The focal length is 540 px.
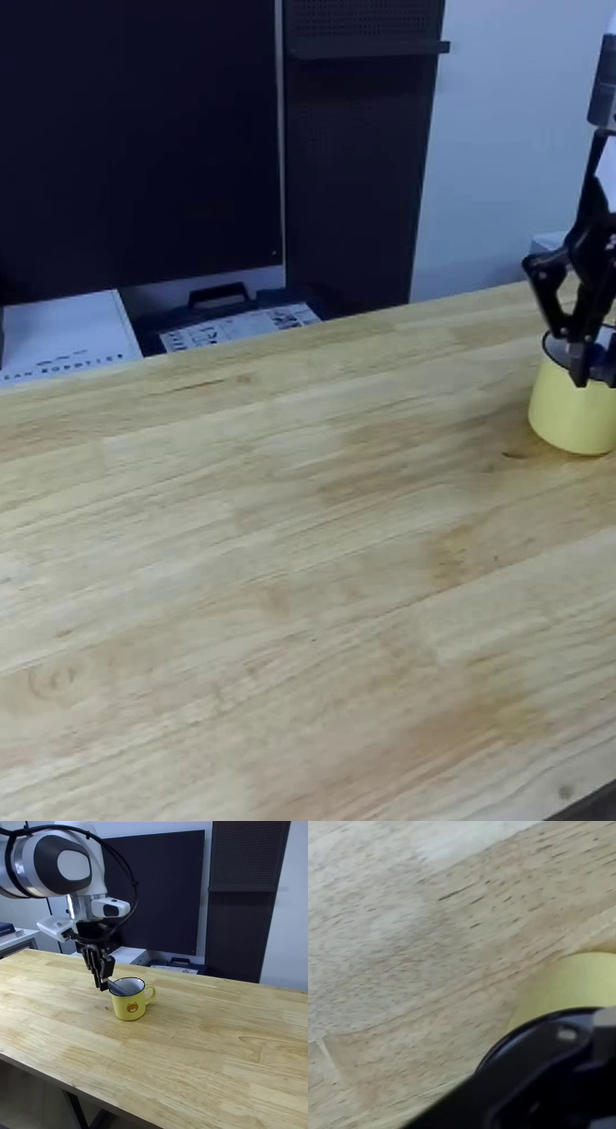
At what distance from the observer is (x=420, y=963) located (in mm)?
286

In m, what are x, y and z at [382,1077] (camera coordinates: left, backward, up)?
(0.041, -0.315, -0.055)

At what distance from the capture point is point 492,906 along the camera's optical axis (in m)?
0.265

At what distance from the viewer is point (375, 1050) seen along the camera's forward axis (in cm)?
31.0

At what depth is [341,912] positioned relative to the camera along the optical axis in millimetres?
287

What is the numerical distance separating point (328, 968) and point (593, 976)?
139 mm

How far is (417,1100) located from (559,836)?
0.542 feet

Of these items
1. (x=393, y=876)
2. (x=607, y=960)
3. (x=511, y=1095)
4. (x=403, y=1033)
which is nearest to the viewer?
(x=511, y=1095)

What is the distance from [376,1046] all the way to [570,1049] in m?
0.207

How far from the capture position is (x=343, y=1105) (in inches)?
12.90

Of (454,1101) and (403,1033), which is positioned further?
(403,1033)

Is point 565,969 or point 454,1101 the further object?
point 565,969

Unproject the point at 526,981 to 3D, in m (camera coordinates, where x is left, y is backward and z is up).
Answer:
(-0.033, -0.275, -0.004)

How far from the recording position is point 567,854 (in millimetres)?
247

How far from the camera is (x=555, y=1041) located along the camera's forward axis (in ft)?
0.382

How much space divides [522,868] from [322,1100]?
0.572 feet

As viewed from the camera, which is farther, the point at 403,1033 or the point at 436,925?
the point at 403,1033

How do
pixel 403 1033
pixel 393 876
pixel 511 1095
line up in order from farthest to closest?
pixel 403 1033, pixel 393 876, pixel 511 1095

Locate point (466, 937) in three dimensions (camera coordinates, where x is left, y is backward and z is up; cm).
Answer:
(-0.2, -27.5, 1.9)

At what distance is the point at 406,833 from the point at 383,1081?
137 mm

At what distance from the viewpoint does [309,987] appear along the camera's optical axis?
30.7 cm

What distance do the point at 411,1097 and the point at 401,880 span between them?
0.397 ft

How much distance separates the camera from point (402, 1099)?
0.317 m
